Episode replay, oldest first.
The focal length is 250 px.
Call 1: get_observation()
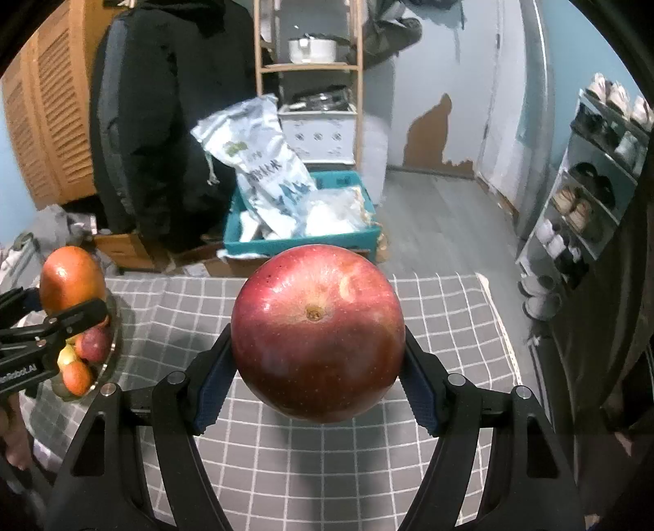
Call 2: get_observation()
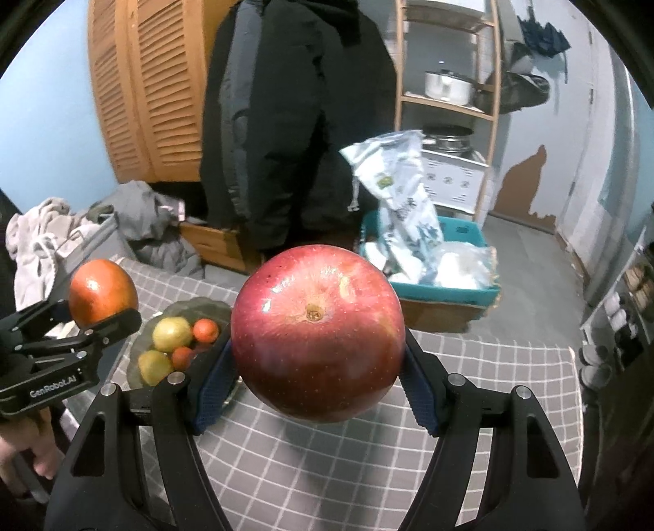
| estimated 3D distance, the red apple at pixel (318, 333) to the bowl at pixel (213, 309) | 43 cm |
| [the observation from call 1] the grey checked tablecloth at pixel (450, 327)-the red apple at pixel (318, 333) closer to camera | the red apple |
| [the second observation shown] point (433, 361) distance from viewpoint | 8 cm |
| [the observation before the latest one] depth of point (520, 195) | 114 cm |
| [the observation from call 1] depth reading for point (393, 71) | 75 cm |
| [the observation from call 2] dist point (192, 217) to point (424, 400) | 114 cm |
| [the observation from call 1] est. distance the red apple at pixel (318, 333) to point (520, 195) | 171 cm |
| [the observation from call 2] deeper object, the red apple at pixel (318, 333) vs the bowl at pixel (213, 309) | the bowl |
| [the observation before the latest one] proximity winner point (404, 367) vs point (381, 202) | point (404, 367) |
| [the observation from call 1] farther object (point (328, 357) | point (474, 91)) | point (474, 91) |
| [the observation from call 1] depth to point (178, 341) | 34 cm |
